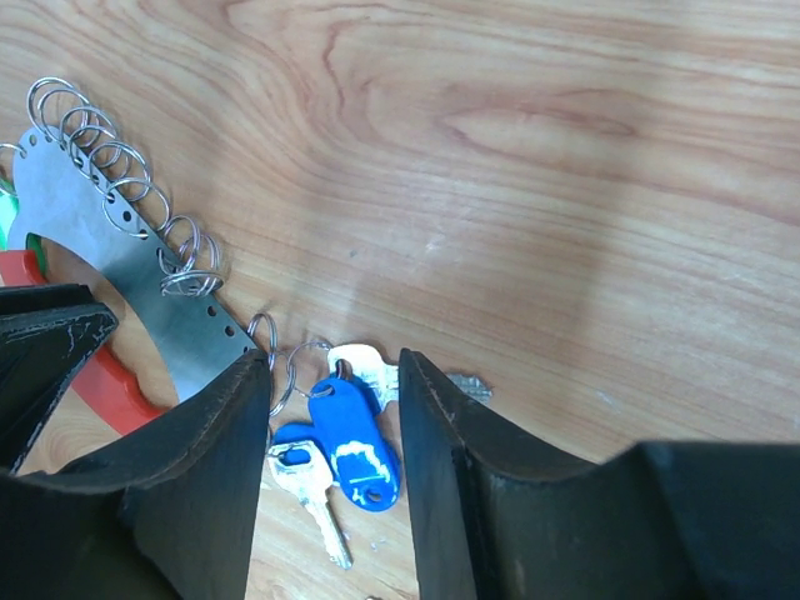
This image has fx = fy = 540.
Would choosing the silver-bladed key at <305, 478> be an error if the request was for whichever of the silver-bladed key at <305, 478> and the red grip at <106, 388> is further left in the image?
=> yes
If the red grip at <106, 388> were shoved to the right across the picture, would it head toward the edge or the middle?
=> the middle
